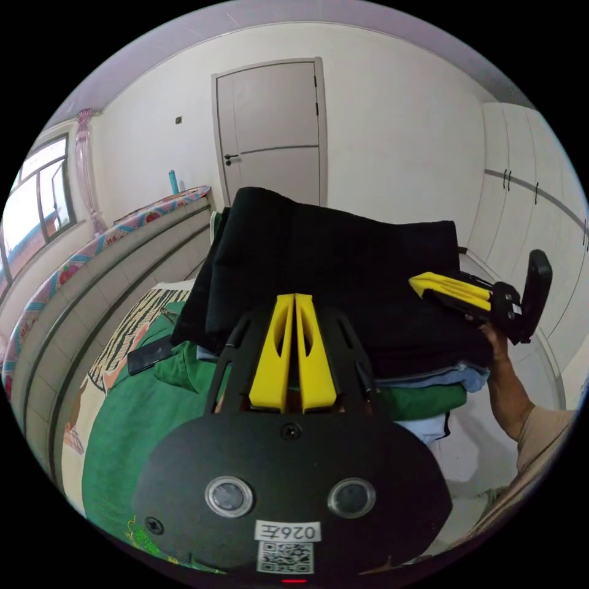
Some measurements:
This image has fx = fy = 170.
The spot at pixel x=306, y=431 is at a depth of 4.6 centimeters.
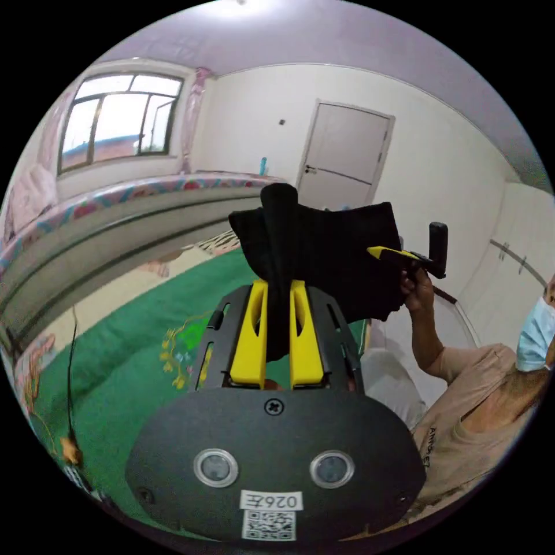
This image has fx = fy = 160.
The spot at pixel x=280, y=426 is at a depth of 4.0 centimeters.
